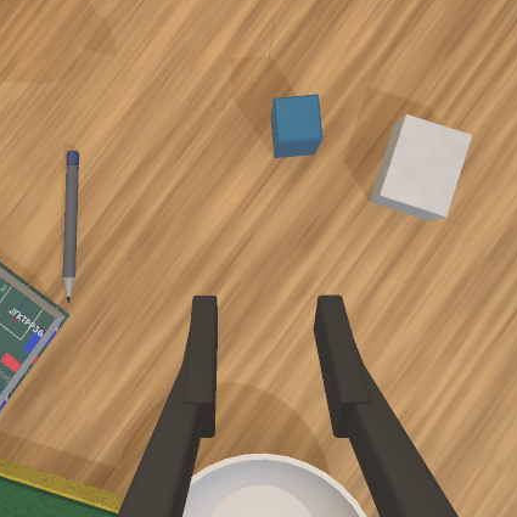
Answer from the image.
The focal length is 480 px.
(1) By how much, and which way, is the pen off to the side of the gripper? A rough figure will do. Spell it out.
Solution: Left eleven centimetres.
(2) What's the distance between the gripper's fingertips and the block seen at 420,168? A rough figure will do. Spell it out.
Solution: Seventeen centimetres.
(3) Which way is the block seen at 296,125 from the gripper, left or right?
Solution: Right.
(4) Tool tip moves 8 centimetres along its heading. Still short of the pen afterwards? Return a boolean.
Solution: True
